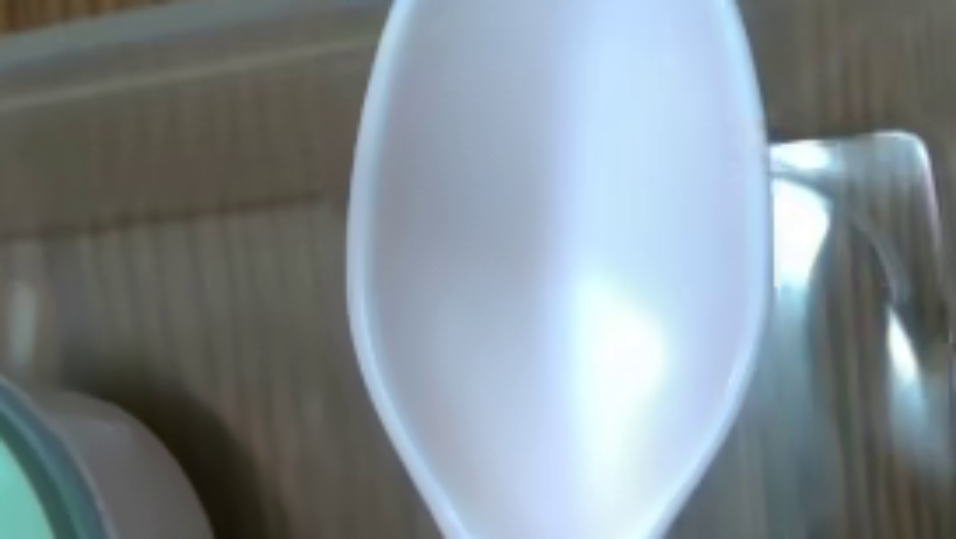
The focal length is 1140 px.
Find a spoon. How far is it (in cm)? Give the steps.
Position in the image: (562, 152)
Edge pixels: (358, 357), (751, 357)
Size in the image = 751 - 358 = 393 px
Real size ~ 2.9 cm
Depth = focal length * real size / size in the image = 1140 * 2.9 / 393 = 8.4 cm
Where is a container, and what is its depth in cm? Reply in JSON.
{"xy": [78, 176], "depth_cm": 22.5}
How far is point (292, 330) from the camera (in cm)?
25.9
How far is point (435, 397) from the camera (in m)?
0.085
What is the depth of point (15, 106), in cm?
17.7
